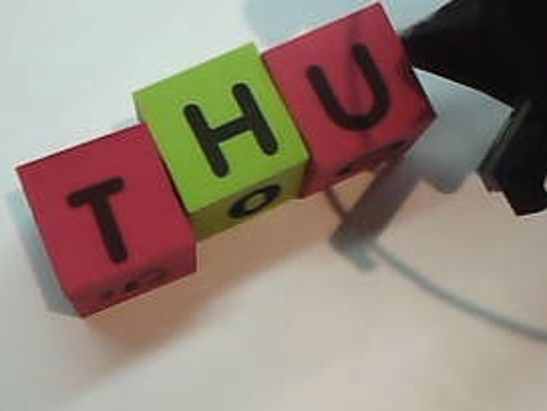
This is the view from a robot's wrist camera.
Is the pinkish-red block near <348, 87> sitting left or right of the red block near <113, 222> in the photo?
Right
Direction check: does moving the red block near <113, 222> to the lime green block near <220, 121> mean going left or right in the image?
Right
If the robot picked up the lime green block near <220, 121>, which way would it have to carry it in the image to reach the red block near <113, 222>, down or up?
Down
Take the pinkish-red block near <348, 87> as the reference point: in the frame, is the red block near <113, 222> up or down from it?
Down
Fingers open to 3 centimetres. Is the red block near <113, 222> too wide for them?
Yes
